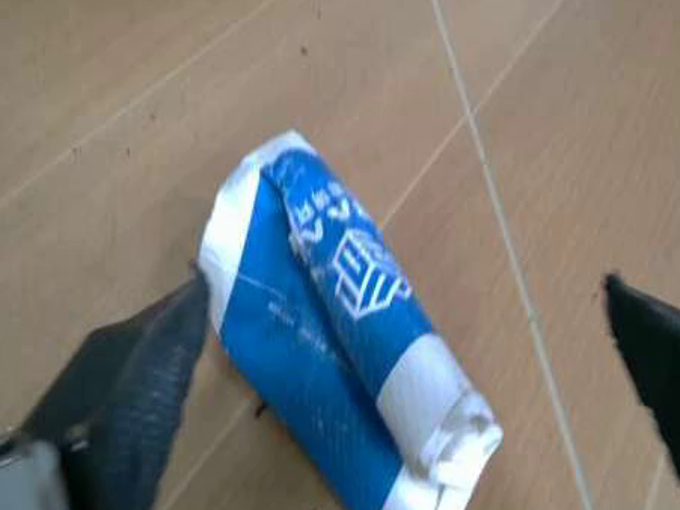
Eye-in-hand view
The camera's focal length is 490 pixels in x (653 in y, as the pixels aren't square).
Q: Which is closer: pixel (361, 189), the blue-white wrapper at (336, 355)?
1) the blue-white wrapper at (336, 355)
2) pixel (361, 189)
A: 1
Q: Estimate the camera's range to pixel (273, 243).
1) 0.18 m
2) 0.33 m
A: 1
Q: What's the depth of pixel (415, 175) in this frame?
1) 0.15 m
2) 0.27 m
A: 2
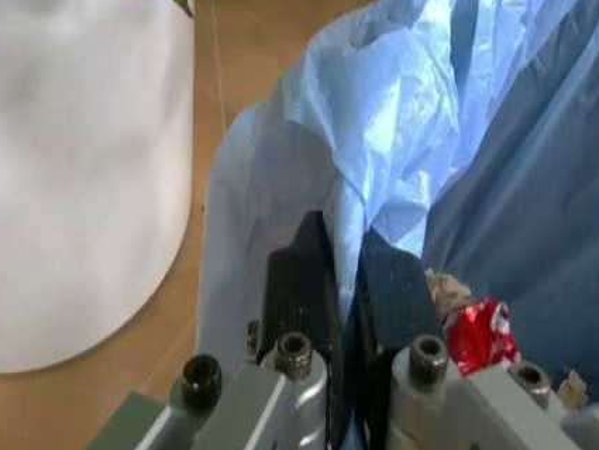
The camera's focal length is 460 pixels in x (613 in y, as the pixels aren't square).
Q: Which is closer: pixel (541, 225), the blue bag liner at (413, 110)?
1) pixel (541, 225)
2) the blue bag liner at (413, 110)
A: 2
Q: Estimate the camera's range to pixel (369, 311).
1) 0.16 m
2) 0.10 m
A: 2
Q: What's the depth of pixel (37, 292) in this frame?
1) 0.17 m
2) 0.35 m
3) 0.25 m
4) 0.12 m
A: 2
